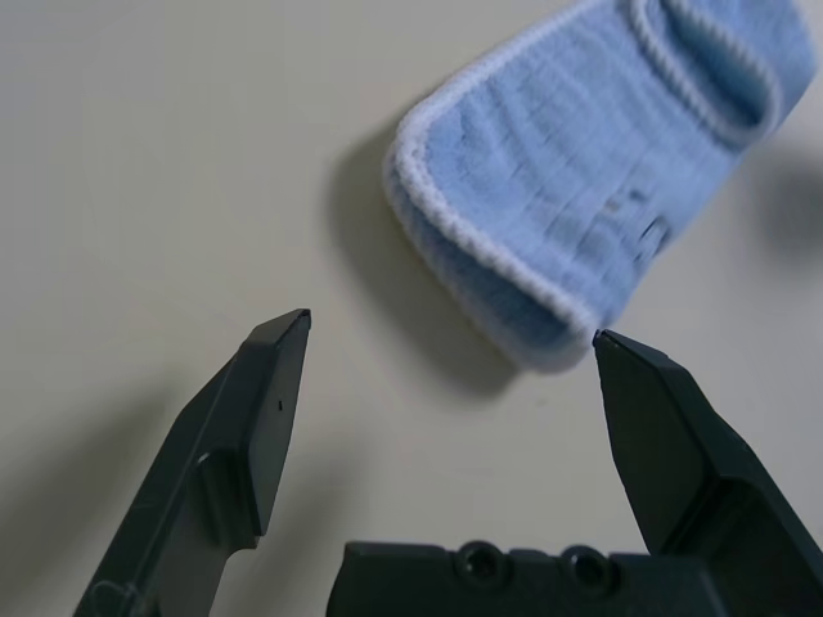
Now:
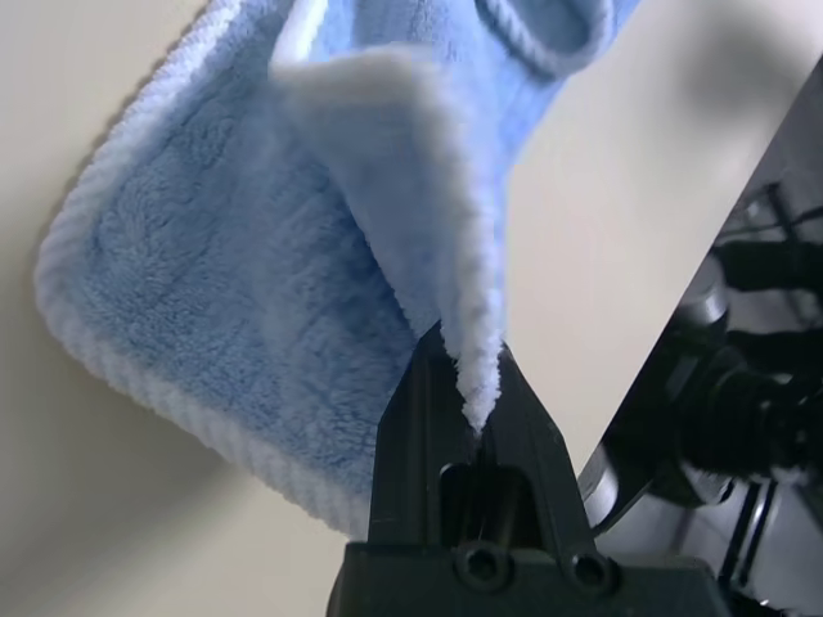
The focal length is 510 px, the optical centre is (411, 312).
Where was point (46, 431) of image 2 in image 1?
[397, 301]
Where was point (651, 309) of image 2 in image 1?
out of view
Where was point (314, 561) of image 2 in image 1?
[579, 495]
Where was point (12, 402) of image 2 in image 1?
[381, 272]
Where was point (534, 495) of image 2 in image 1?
on the gripper
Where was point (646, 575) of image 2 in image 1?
on the gripper
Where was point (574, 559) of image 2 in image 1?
on the gripper
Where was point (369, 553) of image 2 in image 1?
on the gripper
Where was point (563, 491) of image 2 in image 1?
on the gripper
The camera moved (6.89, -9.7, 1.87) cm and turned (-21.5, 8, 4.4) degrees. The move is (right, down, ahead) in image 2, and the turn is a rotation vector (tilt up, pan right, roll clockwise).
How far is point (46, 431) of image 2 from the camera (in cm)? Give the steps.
Match in image 1: (397, 301)
Lens distortion: small
Without the rotation = (397, 301) rotated by (21.5, -8, -4.4) degrees = (311, 101)
Shift in y = 101 − 431 = -330 px
Pixels from centre = 101 − 312 = -211 px
Depth = (focal length × move down − pixels from centre × move ahead) ÷ shift = (510 × (-9.7) − (-211) × 1.87) ÷ (-330) = (-4947 − (-394.57)) ÷ (-330) = -4552.43 ÷ (-330) = 13.8 cm
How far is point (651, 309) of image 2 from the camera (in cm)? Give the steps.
Match in image 1: out of view, so can't triangulate
Depth by eye ≈ 26.7 cm
